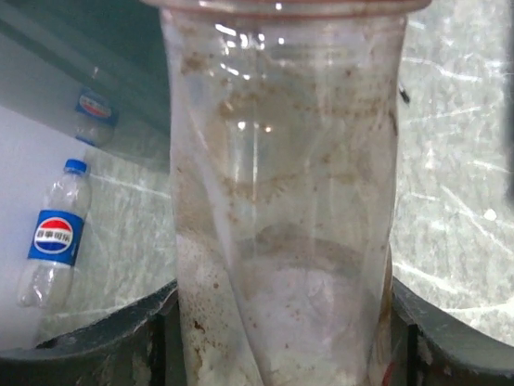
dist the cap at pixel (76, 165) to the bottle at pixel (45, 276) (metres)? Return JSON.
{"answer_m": 0.179}
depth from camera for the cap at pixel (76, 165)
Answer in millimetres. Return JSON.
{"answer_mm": 635}
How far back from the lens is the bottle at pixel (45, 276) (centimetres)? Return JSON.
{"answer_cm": 58.9}
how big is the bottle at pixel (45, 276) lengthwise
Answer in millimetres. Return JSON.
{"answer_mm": 233}
